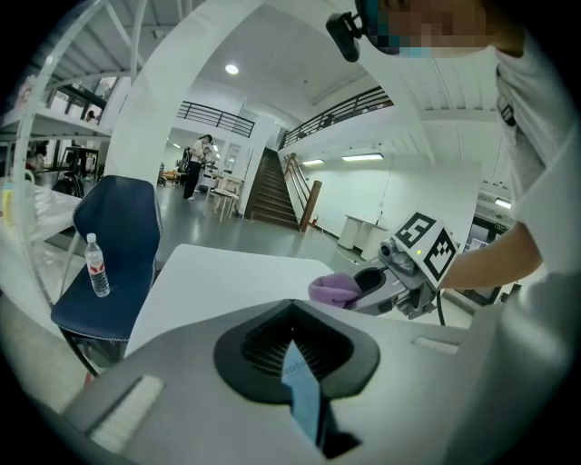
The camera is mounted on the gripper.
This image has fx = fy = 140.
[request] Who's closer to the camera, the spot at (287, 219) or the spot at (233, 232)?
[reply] spot at (233, 232)
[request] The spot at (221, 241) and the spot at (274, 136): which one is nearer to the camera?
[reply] spot at (221, 241)
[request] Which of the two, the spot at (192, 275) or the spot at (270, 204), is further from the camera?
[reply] spot at (270, 204)
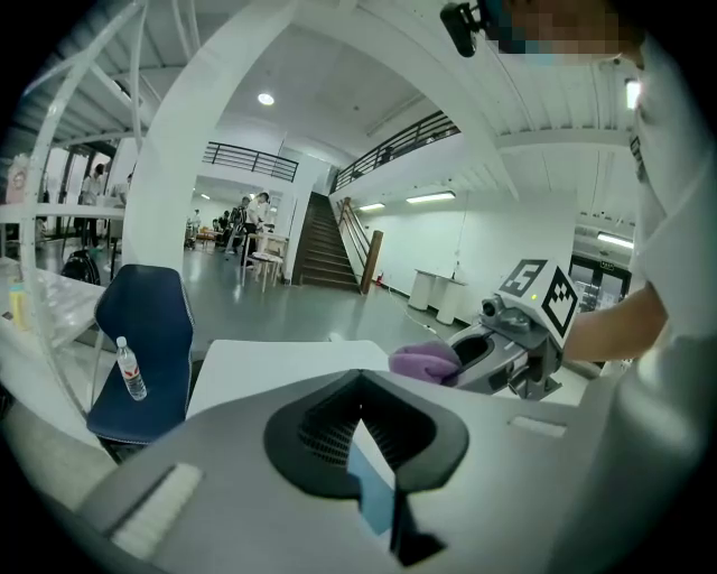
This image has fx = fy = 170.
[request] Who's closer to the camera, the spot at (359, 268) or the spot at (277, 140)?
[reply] spot at (359, 268)
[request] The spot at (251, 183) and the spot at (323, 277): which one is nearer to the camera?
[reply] spot at (323, 277)
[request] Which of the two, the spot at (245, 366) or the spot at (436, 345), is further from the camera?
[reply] spot at (245, 366)
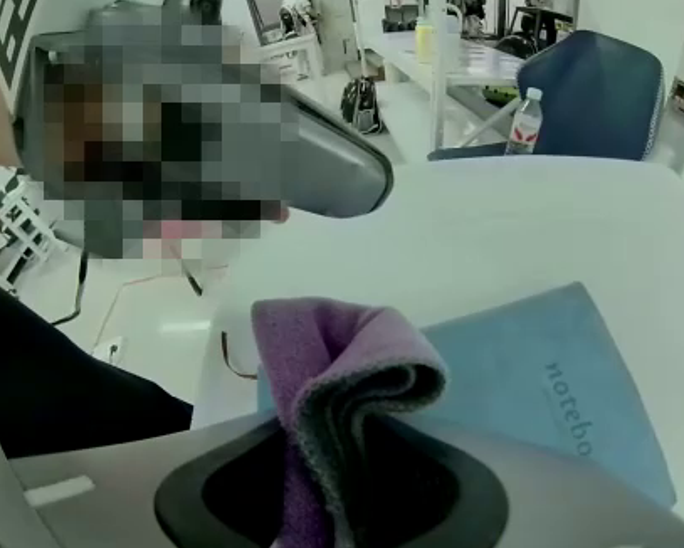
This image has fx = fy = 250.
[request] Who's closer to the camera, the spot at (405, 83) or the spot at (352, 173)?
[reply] spot at (352, 173)
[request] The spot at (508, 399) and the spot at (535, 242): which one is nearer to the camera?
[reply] spot at (508, 399)
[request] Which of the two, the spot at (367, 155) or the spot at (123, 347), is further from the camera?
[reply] spot at (123, 347)
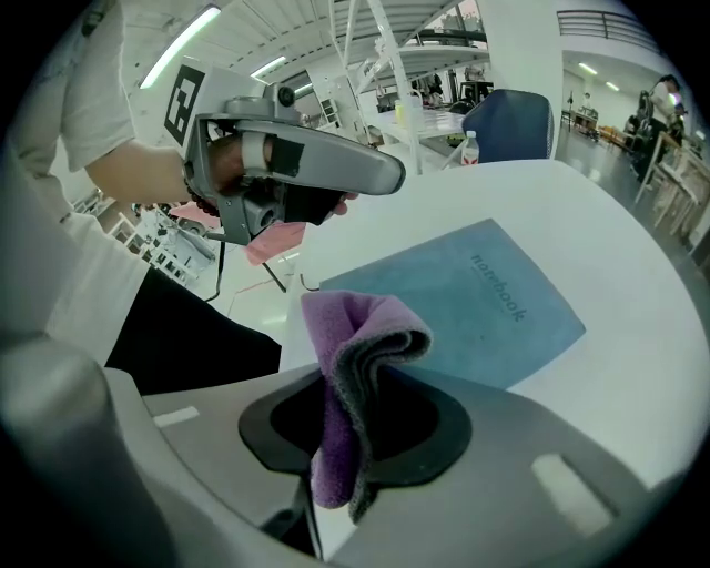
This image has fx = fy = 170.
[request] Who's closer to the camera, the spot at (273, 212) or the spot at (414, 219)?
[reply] spot at (273, 212)
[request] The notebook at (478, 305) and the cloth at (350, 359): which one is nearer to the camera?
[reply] cloth
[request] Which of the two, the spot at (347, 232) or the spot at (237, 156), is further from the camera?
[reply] spot at (347, 232)
